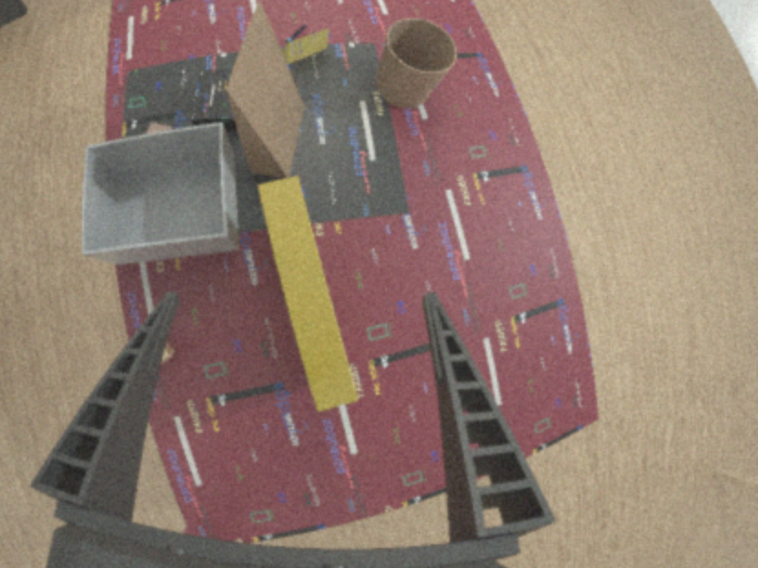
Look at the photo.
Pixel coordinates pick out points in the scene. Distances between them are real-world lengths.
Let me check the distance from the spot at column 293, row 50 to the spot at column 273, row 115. 15.6cm.
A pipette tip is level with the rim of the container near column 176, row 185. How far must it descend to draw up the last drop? 8.6cm.
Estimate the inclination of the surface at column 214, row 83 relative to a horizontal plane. 0°.
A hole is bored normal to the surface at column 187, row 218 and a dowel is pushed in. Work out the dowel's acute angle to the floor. 90°.
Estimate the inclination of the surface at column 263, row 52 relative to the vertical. 14°.
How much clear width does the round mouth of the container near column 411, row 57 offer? 8.7cm.
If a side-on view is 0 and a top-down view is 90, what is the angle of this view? 77°.
